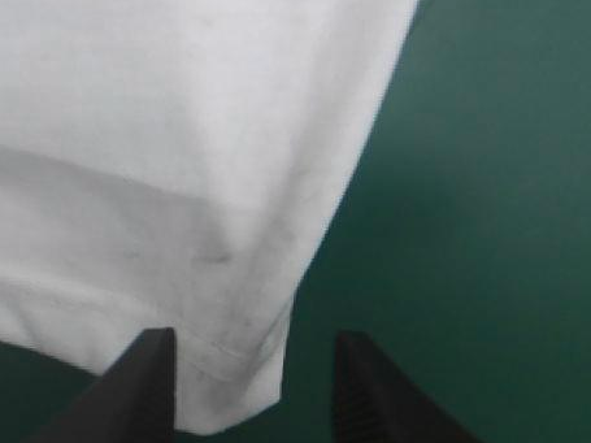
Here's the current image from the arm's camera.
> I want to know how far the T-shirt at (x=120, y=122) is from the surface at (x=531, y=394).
12.5 centimetres
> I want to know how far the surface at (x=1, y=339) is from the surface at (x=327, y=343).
8.4 centimetres
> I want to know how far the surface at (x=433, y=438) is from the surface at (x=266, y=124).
8.2 centimetres
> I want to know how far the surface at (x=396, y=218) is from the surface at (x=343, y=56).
4.1 centimetres
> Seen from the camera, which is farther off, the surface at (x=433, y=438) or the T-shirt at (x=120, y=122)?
The T-shirt at (x=120, y=122)
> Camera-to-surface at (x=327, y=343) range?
16.8 centimetres
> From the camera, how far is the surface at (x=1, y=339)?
16.1 centimetres
